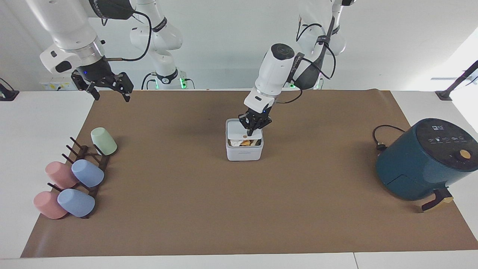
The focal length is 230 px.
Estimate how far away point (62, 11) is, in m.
0.442
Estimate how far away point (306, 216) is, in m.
0.860
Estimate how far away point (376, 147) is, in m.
1.043
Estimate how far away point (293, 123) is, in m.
1.121
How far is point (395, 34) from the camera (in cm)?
170.6
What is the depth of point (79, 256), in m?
0.769
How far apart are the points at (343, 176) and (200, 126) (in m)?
0.670
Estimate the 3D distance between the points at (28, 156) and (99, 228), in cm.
49.4
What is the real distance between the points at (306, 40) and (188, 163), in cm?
83.1
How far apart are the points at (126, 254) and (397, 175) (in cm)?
100.4
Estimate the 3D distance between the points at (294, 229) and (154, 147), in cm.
67.3
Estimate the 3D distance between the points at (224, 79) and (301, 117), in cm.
103.8
